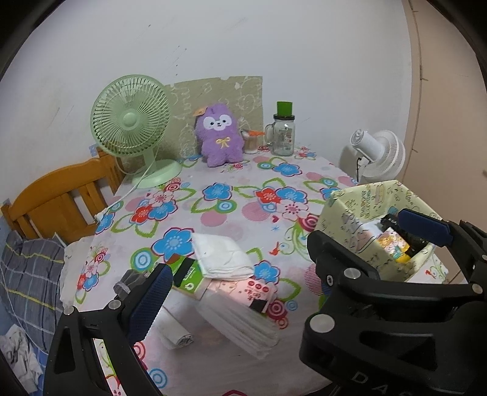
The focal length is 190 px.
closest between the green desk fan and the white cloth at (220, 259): the white cloth
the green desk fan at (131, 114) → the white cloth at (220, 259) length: 0.37 m
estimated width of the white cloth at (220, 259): 0.08 m
